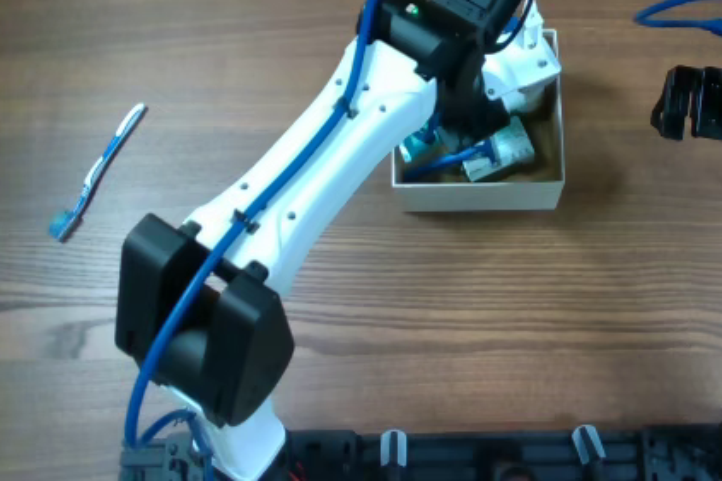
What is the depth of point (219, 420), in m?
0.463
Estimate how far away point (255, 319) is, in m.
0.412
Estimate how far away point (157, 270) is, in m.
0.422
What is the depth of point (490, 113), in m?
0.696
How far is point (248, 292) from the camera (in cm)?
41.9
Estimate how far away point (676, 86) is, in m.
0.717
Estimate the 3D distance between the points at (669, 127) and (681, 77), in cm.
4.7
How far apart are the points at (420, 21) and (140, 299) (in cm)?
24.4
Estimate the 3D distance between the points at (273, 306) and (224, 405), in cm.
8.2
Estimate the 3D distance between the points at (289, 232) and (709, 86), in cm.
42.4
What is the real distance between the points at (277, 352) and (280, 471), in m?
0.280
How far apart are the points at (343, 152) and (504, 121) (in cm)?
24.9
